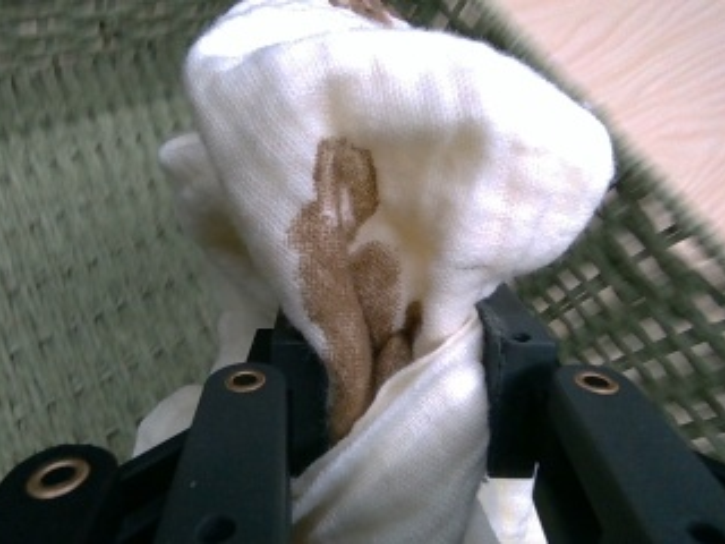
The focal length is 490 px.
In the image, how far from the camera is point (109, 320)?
20.6 cm

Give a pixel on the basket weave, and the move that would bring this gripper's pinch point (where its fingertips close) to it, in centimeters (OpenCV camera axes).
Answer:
(3, 227), offset (-16.6, -2.7, 9.9)

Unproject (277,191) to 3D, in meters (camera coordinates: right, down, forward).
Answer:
(-0.013, -0.013, 0.076)

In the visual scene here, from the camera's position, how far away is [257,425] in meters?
0.062

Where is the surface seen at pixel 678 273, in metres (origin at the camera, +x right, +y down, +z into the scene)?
(0.093, 0.000, 0.147)

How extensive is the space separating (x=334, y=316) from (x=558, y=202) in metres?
0.040

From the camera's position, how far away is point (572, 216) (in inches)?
3.17

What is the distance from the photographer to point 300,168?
2.97 inches

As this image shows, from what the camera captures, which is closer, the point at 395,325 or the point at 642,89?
the point at 395,325

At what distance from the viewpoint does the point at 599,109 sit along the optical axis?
1.146ft

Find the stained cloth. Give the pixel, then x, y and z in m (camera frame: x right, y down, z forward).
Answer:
(411,146), at (0.007, -0.019, 0.076)

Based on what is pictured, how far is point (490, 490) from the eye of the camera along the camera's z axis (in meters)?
0.087

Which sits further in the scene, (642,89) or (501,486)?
(642,89)

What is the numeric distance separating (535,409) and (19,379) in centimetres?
19.6

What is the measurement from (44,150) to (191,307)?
11.0 centimetres

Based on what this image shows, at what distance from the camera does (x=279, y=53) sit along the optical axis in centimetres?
7.2

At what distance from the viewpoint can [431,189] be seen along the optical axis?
7.8 centimetres

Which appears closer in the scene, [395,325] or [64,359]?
[395,325]
